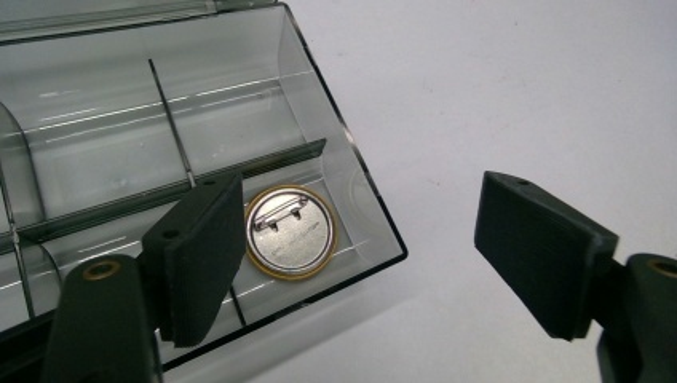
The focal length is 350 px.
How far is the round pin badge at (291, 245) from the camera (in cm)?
16.2
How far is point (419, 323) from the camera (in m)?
0.164
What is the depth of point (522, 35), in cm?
25.8
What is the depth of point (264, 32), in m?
0.186
